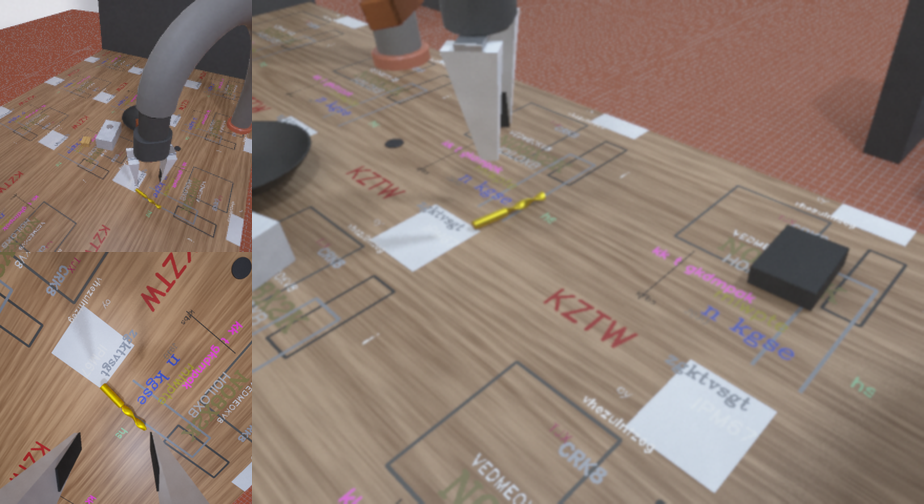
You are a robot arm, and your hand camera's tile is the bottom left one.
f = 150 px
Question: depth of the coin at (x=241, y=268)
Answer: Approximately 16.9 cm.

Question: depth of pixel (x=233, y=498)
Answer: Approximately 22.7 cm.

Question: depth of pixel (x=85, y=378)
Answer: Approximately 20.2 cm.

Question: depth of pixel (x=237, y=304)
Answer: Approximately 17.8 cm.

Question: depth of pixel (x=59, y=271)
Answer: Approximately 18.0 cm.

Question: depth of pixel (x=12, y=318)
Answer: Approximately 19.2 cm.

